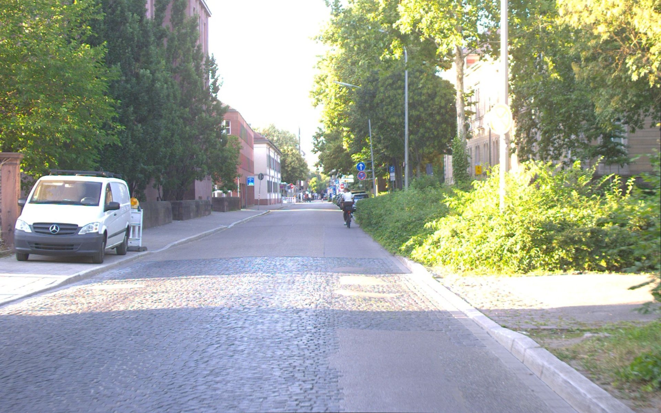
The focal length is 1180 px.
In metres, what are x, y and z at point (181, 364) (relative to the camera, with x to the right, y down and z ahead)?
(-1.24, 1.36, 9.97)

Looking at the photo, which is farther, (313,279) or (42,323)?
(313,279)

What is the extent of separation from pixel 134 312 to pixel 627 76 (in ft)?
63.1

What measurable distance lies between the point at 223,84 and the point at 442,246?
4768 centimetres

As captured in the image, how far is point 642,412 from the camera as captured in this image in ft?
23.9

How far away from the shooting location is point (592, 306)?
14.4 meters

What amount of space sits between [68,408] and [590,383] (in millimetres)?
3618

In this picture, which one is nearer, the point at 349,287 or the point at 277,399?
the point at 277,399

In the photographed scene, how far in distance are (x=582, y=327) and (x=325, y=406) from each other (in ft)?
17.6

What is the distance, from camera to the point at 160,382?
29.2ft

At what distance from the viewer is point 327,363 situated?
390 inches

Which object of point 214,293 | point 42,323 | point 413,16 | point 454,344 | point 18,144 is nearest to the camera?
point 454,344

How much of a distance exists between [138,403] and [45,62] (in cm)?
2134

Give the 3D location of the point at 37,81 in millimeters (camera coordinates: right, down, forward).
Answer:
(-6910, -2850, 27998)

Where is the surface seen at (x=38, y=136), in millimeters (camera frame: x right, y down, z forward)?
(-6972, -1584, 28365)

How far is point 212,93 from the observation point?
6949cm

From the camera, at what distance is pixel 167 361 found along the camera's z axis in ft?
33.3

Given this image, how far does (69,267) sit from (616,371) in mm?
15454

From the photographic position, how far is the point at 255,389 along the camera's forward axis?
869 centimetres

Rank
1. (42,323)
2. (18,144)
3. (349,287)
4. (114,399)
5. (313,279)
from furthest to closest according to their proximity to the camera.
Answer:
(18,144)
(313,279)
(349,287)
(42,323)
(114,399)

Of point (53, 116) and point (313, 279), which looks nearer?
point (313, 279)

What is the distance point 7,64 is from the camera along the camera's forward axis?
27.7 metres

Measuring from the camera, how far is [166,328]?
12.4 metres
